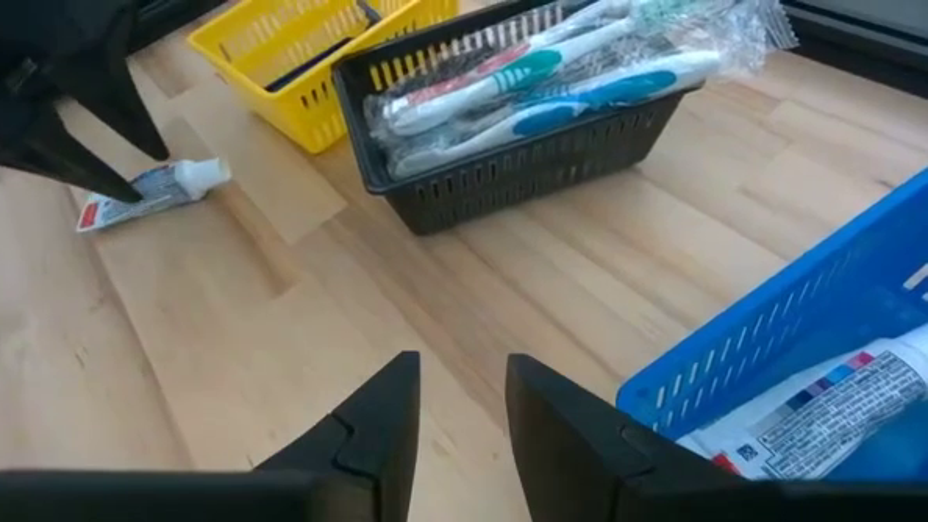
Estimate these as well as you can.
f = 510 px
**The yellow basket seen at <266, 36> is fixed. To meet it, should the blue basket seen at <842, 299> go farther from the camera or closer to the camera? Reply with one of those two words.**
Farther.

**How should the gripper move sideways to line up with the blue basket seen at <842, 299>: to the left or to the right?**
Right.

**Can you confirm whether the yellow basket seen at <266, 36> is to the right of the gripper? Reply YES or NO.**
NO.

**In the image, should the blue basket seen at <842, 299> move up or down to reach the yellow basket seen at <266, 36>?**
Up.

